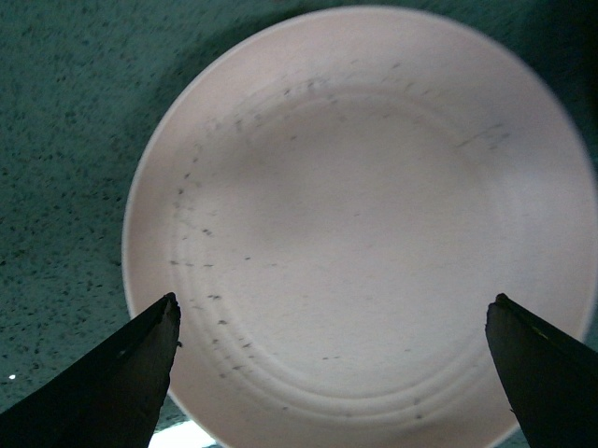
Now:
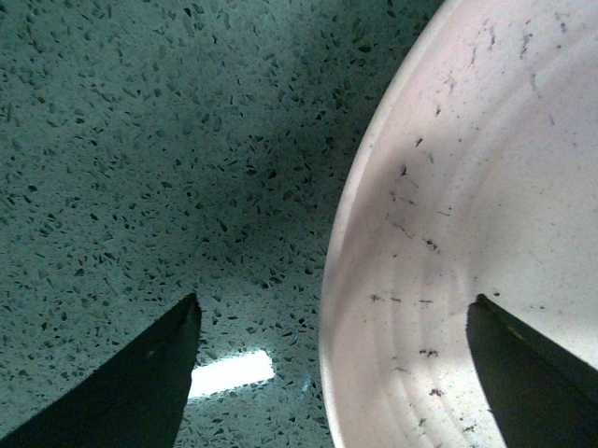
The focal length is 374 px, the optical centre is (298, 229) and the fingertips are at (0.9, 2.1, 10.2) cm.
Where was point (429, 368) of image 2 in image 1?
[215, 306]
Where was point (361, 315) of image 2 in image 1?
[164, 272]
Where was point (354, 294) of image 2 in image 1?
[156, 259]
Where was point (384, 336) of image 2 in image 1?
[183, 286]
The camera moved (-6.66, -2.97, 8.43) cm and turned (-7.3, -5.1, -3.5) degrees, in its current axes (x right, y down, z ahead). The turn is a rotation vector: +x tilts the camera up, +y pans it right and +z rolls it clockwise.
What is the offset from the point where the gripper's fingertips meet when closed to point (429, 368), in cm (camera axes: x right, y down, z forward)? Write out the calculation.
Same point in image 1: (215, 306)
Lens distortion: small
With the camera's turn undone = (215, 306) rotated by (7.3, 5.1, 3.5) degrees = (248, 253)
Disparity in x = 248 − 429 = -181 px
Pixels from centre = 248 − 298 = -50 px
Depth = (focal length × move right − pixels from centre × move ahead) / disparity = (374 × (-6.66) − (-50) × 8.43) / (-181) = (-2490.84 − (-421.5)) / (-181) = -2069.34 / (-181) = 11.4 cm
Right of the camera = (x − centre x) × depth / focal length = (429 − 298) × 11.4 / 374 = 4.0 cm
Down from the camera = (y − centre y) × depth / focal length = (368 − 229) × 11.4 / 374 = 4.2 cm
From the fingertips = (right, down, depth) − fingertips = (4.0, 4.2, 11.4) − (0.9, 2.1, 10.2) = (3.1, 2.1, 1.2) cm
Between the fingers? no
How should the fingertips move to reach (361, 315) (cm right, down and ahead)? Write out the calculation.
Same point in image 1: (164, 272)
Lens distortion: small
With the camera's turn undone = (164, 272) rotated by (7.3, 5.1, 3.5) degrees = (200, 217)
Disparity in x = 200 − 361 = -161 px
Pixels from centre = 200 − 298 = -98 px
Depth = (focal length × move right − pixels from centre × move ahead) / disparity = (374 × (-6.66) − (-98) × 8.43) / (-161) = (-2490.84 − (-826.14)) / (-161) = -1664.7 / (-161) = 10.3 cm
Right of the camera = (x − centre x) × depth / focal length = (361 − 298) × 10.3 / 374 = 1.7 cm
Down from the camera = (y − centre y) × depth / focal length = (315 − 229) × 10.3 / 374 = 2.4 cm
From the fingertips = (right, down, depth) − fingertips = (1.7, 2.4, 10.3) − (0.9, 2.1, 10.2) = (0.8, 0.3, 0.1) cm
Between the fingers? yes
